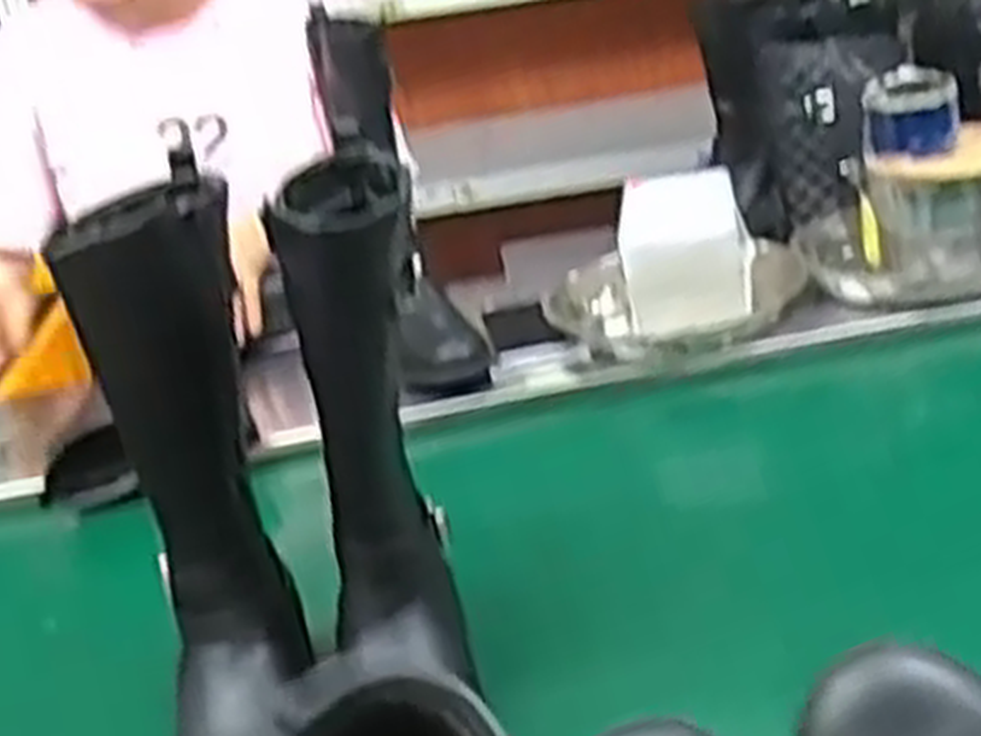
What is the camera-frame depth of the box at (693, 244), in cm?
126.9
